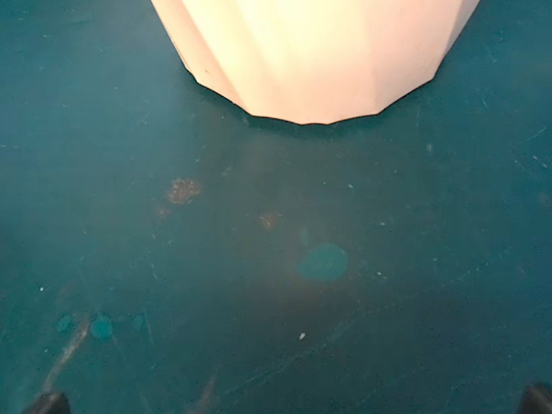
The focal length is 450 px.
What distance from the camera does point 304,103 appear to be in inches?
7.55

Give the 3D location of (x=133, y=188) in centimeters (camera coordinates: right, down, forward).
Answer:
(-6.3, -0.9, 20.3)

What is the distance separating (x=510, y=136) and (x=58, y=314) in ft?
0.671

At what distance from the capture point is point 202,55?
191 mm

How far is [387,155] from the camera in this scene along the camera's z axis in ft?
0.669

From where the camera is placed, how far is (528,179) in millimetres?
194

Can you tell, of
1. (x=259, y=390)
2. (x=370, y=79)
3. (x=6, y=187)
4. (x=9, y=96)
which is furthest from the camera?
(x=9, y=96)

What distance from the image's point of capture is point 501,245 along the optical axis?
18.1 centimetres

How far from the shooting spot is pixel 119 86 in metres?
0.235

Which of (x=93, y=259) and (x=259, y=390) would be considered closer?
(x=259, y=390)

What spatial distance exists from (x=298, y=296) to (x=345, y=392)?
0.113 feet

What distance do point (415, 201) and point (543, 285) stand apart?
2.14 inches

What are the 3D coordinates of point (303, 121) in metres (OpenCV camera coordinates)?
(0.013, -0.038, 0.207)

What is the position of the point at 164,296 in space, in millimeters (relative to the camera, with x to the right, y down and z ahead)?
(-43, 31, 178)

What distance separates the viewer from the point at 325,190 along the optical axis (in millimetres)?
197

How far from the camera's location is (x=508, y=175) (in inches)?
7.69

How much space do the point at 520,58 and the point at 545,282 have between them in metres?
0.117

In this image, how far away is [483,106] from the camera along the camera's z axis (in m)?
0.215

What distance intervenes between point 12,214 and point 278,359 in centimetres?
13.0

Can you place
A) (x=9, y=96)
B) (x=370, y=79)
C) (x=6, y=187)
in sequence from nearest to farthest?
1. (x=370, y=79)
2. (x=6, y=187)
3. (x=9, y=96)

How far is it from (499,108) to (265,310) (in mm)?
143

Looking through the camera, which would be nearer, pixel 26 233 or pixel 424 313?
pixel 424 313

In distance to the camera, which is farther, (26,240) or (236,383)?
(26,240)
